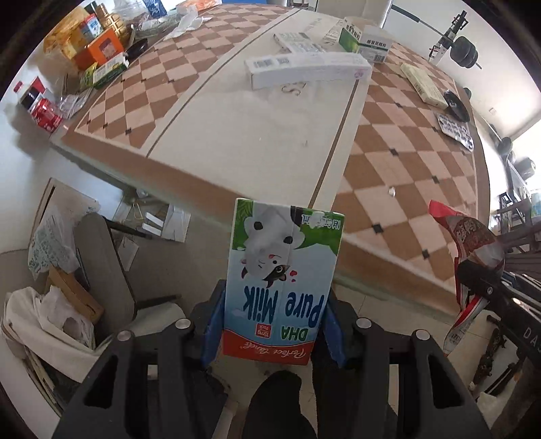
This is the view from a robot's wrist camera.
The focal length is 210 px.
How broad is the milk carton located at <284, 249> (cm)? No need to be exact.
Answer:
5 cm
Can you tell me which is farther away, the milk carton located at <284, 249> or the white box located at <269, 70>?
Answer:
the white box
